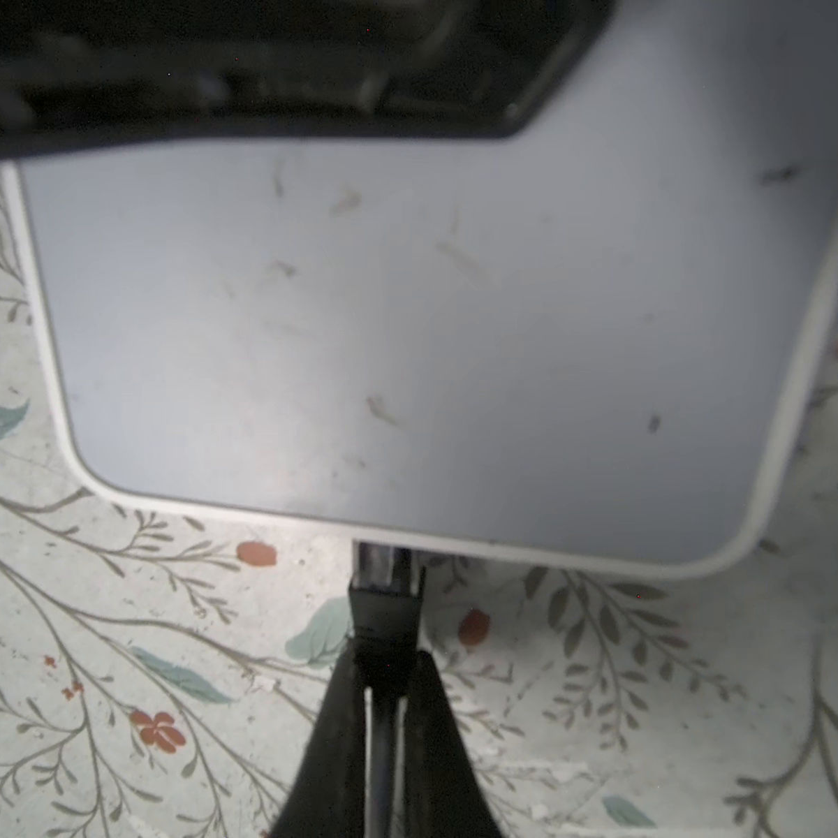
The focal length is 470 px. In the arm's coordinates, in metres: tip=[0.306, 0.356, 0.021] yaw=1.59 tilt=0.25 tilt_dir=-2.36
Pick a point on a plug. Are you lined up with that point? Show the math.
Plug: at (383, 602)
Spot straight below the gripper: (391, 637)
Gap right in the image ≈ 0.001 m
Gap up in the image ≈ 0.023 m
Image right, in the arm's axes = (cos(yaw), sin(yaw)) = (cos(1.59), sin(1.59)) = (-0.019, 1.000)
Image up, in the arm's axes = (-sin(yaw), cos(yaw)) = (-1.000, -0.019)
Move = gap right * image right + gap up * image up = 0.001 * (-0.019, 1.000) + 0.023 * (-1.000, -0.019) = (-0.023, 0.001) m
Goal = tip + move = (0.306, 0.356) + (-0.023, 0.001) = (0.283, 0.357) m
Length of the move = sqrt((-0.023)^2 + 0.001^2) = 0.023 m
Lined up (within 0.02 m)? 0.023 >= 0.02, so no
